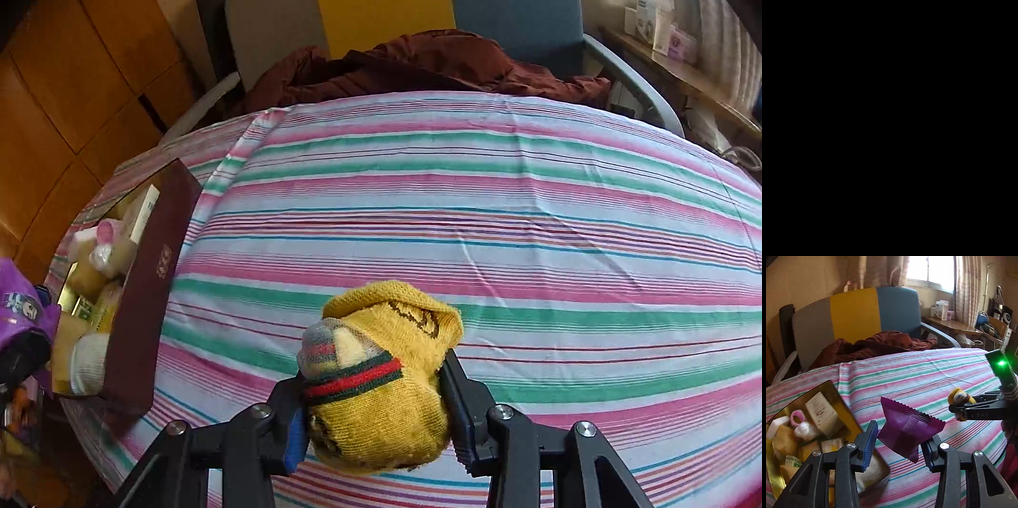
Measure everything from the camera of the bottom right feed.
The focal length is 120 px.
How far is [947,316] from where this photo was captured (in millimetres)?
1092

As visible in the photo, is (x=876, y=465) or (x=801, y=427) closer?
(x=876, y=465)

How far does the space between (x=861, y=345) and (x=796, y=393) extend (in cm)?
38.2

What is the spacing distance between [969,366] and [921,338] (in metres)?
0.688

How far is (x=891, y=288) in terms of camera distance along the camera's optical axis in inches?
30.82

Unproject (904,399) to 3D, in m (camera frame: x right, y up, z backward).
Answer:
(0.034, -0.046, -0.312)

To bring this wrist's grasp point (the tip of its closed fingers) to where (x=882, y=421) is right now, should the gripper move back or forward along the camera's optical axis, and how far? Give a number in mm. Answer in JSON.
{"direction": "forward", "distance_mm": 131}

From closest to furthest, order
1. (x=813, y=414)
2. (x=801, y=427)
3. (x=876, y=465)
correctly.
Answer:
(x=876, y=465), (x=801, y=427), (x=813, y=414)

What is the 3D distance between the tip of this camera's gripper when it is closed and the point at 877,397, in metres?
0.192

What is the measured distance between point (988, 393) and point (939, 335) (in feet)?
2.345

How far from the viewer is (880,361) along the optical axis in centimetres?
45.9

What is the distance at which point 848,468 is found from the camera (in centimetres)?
5.0

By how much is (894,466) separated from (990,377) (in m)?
0.500

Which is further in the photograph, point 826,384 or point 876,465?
point 826,384

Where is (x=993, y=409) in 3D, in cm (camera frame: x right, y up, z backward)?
(14.2, -3.5, -11.9)

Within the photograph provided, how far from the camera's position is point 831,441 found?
197 mm

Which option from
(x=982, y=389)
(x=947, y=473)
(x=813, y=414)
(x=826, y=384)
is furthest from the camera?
(x=982, y=389)

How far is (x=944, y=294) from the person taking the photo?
1108 mm

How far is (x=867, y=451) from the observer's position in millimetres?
73

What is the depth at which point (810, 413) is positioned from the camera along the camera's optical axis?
21.5 cm

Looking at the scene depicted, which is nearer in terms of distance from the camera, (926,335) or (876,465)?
(876,465)

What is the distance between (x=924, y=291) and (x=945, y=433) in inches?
57.48

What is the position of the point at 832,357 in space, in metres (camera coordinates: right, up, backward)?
(-0.293, 0.129, -0.534)

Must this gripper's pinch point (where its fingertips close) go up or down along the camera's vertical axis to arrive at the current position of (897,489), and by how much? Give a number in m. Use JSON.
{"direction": "down", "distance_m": 0.139}

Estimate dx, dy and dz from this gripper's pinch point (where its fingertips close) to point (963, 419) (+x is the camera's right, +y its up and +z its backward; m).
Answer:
(0.142, -0.031, -0.080)

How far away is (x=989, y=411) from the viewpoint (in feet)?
0.408

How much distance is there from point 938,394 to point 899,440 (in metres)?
0.265
